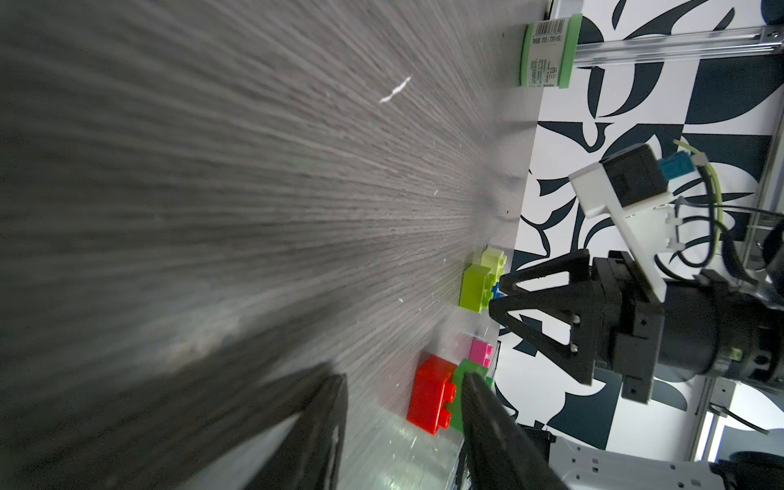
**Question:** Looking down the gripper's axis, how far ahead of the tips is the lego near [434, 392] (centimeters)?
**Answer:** I'd say 4.6 cm.

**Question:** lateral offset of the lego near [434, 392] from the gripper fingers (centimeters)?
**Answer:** 2.1 cm right or so.

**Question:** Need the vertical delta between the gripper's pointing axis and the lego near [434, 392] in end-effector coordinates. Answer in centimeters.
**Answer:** 6.6 cm down in the wrist view.

